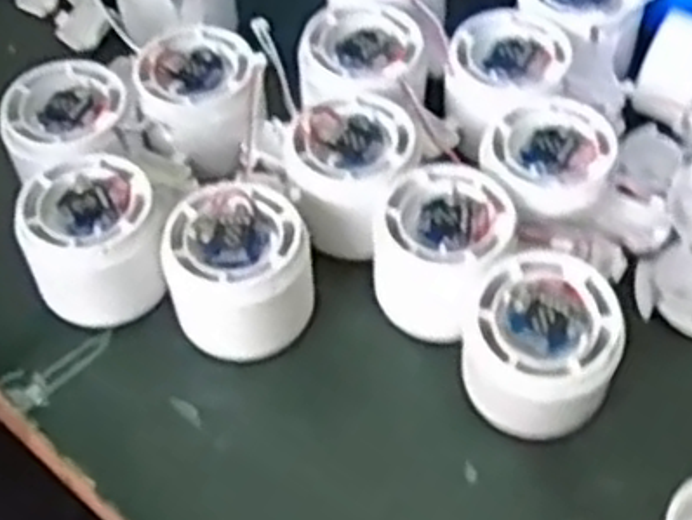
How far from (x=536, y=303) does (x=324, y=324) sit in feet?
0.33

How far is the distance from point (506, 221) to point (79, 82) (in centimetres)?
20.6

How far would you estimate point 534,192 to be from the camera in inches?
17.69

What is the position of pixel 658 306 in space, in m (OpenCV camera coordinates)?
(0.133, 0.020, 0.459)

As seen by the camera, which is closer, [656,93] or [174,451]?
[174,451]

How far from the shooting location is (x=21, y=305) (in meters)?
0.48

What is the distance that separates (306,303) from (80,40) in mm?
226

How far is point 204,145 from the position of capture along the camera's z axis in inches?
19.61

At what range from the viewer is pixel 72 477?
430mm

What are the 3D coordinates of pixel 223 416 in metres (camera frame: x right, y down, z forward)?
(-0.049, 0.064, 0.441)

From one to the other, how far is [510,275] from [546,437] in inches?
2.70

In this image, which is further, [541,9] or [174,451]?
[541,9]

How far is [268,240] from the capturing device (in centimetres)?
43.7

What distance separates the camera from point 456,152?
0.49 metres

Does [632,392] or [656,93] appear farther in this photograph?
[656,93]

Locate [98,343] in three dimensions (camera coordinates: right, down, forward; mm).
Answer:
(-105, 36, 466)

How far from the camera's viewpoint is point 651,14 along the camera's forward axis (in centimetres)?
51.5

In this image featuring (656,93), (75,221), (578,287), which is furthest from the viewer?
(656,93)

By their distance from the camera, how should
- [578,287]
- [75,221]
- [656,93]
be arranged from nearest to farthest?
1. [578,287]
2. [75,221]
3. [656,93]

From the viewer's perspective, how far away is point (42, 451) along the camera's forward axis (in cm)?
44.1

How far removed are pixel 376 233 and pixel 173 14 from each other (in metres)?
0.18

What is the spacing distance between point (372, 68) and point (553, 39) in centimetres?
8.6

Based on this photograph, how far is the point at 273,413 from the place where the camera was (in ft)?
1.45
